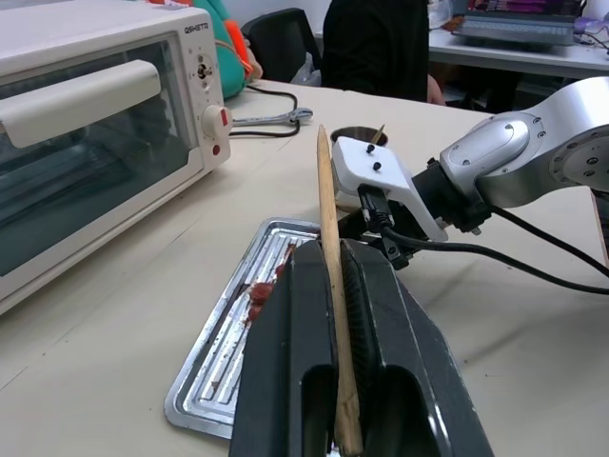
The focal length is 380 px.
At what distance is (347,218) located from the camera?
277mm

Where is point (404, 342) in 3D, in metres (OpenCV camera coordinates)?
(0.017, 0.019, 0.062)

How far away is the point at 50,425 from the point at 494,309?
0.339 meters

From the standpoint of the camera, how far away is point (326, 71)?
3.372 ft

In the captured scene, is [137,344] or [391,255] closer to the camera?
[391,255]

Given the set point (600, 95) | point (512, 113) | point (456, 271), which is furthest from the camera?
point (456, 271)

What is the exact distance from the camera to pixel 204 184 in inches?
18.70

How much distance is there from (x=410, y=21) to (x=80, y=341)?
993 millimetres

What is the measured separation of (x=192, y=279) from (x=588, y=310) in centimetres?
34.7

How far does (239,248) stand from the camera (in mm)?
381

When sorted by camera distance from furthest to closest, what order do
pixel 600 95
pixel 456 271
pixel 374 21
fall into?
pixel 374 21, pixel 456 271, pixel 600 95

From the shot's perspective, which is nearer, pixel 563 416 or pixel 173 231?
pixel 563 416

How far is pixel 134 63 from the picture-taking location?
0.288 meters

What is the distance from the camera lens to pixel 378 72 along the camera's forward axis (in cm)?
95.8

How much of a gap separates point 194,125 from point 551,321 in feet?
1.279

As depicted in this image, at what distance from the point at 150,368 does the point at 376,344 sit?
25.4 cm

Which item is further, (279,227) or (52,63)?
(279,227)

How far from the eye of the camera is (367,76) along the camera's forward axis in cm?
96.8

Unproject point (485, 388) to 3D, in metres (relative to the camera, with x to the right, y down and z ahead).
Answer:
(0.128, 0.111, 0.257)

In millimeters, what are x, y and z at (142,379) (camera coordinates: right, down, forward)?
(-114, 106, 262)

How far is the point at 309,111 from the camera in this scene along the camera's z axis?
63.7cm

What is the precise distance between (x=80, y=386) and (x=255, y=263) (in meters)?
0.169

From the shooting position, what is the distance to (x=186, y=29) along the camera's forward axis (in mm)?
337
